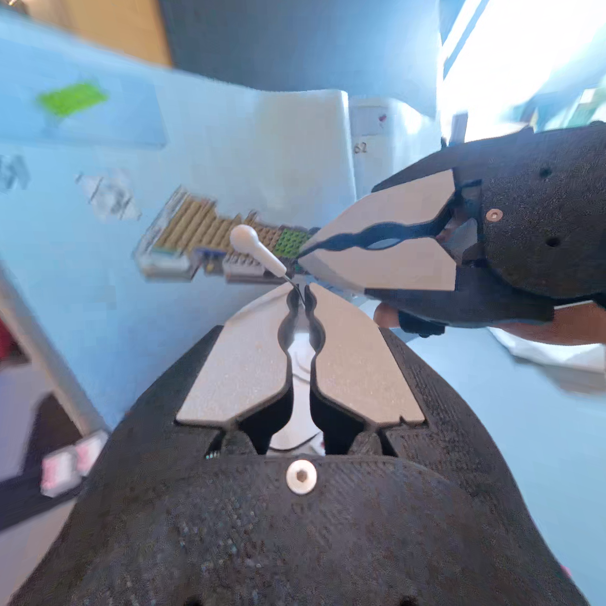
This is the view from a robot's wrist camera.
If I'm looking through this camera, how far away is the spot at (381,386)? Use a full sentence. By my estimate, the spot at (381,386) is 7 cm from the camera.
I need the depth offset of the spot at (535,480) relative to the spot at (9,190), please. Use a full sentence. The offset in depth of the spot at (535,480) relative to the spot at (9,190) is 17 cm.
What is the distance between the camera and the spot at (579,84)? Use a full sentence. From the lens, the spot at (579,84) is about 43 cm away.
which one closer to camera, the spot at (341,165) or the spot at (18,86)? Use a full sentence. Between the spot at (341,165) and the spot at (18,86), the one closer to the camera is the spot at (18,86).
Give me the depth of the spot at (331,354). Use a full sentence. The estimated depth of the spot at (331,354) from the camera is 8 cm.
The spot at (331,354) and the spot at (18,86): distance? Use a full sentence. The Euclidean distance from the spot at (331,354) to the spot at (18,86) measures 12 cm.
